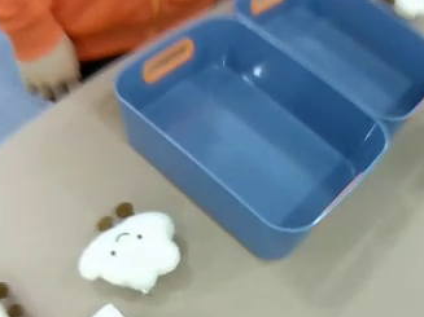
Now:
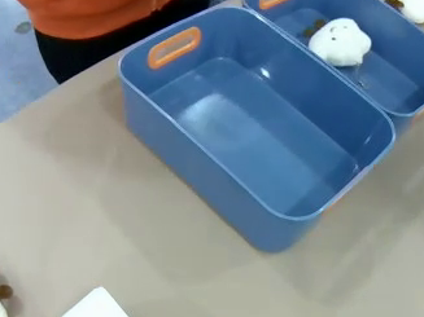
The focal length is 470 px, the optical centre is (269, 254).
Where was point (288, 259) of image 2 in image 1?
[287, 265]
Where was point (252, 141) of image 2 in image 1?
[248, 149]
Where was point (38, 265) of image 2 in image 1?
[47, 283]
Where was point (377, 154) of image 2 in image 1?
[371, 161]
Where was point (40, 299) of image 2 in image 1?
[52, 315]
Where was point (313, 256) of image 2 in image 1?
[311, 261]
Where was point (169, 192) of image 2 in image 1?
[169, 204]
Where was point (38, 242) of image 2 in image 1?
[46, 260]
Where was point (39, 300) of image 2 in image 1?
out of view
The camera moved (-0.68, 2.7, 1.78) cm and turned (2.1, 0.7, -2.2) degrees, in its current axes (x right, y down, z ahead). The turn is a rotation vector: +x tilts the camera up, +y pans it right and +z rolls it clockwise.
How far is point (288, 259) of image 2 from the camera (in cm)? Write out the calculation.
Same point in image 1: (287, 265)
Lens distortion: small
With the camera's turn undone = (287, 265) rotated by (-2.1, -0.7, 2.2) degrees = (281, 283)
Shift in y = 283 - 259 = 24 px
Pixels from centre = 283 - 254 = 29 px
Depth = (focal length · move down - pixels from centre · move ahead) / shift = (470 · 2.7 - 29 · 1.78) / 24 = (1269 - 51.62) / 24 = 1217.38 / 24 = 50.7 cm
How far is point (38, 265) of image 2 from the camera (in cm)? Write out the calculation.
Same point in image 1: (47, 283)
Lens distortion: too large to triangulate
Depth by eye ≈ 44.8 cm
